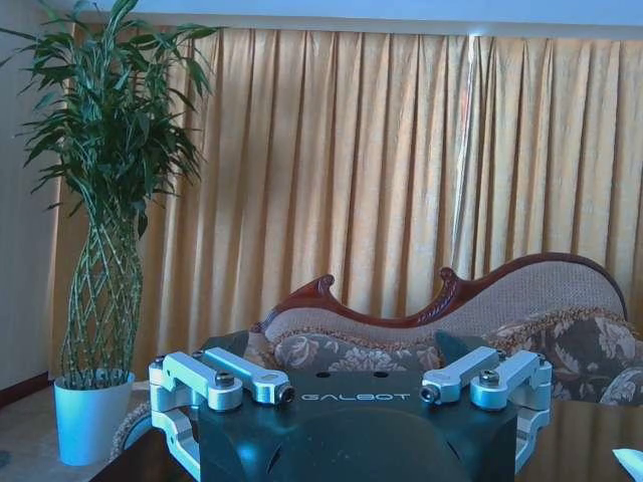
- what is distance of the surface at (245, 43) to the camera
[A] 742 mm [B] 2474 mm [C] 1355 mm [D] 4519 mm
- B
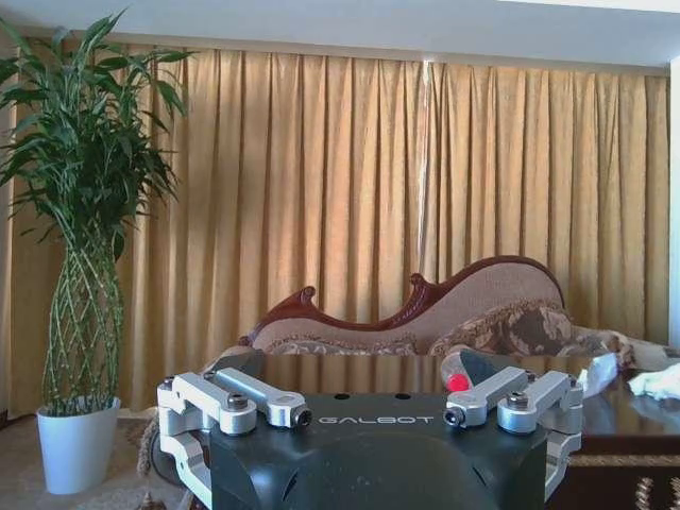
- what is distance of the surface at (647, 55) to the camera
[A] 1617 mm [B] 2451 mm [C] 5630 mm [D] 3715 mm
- B
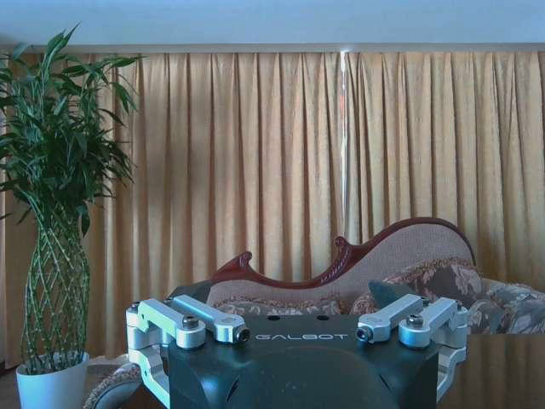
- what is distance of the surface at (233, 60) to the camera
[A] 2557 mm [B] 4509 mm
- A
